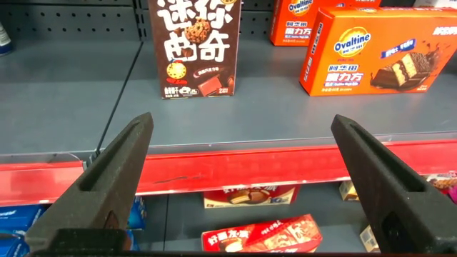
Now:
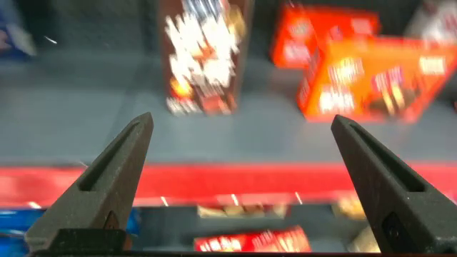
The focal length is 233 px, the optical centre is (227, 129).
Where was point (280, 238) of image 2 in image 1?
[289, 227]
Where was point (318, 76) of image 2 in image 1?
[321, 49]
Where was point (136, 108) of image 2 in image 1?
[129, 97]
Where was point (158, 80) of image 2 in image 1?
[152, 67]
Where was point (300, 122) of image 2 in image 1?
[305, 102]
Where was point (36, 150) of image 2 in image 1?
[24, 145]
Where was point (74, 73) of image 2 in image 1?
[64, 65]
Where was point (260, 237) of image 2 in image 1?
[269, 227]
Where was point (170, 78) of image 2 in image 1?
[163, 62]
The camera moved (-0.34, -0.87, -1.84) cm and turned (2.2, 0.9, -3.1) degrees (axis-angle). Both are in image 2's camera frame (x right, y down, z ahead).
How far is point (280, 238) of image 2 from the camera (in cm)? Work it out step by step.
In image 1: (289, 227)
Lens distortion: small
With the camera's turn undone = (289, 227) rotated by (-2.2, -0.9, 3.1) degrees = (280, 240)
Shift in y = 240 - 238 = 2 px, too small to triangulate
Depth by eye ≈ 51.7 cm
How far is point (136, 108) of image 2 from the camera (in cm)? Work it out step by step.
In image 1: (129, 97)
Lens distortion: small
With the camera's turn undone = (129, 97) rotated by (-2.2, -0.9, 3.1) degrees = (127, 101)
Shift in x = 127 - 136 = -9 px, too small to triangulate
Depth by eye ≈ 31.4 cm
